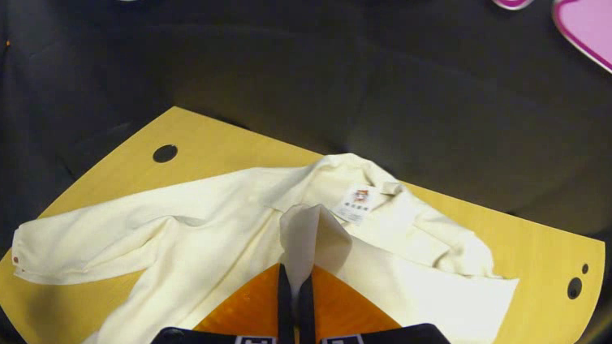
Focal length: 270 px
Taking the garment located at (191, 239) as the reference, how far behind it is the point at (187, 161) in depth? I need it in cm. No need to be exact.
Approx. 12cm
Taking the point at (495, 136) as the reference, how far behind it is the point at (308, 184) in depth? I need it in cm. No need to be exact.
Approx. 14cm
Taking the point at (168, 7) as the reference, how far behind it is the point at (249, 111) in depth? I need it in cm. No need to be exact.
Approx. 17cm
What's the z-distance of the point at (339, 214) from the camera? I need it in cm. No need to be exact.
Approx. 36cm
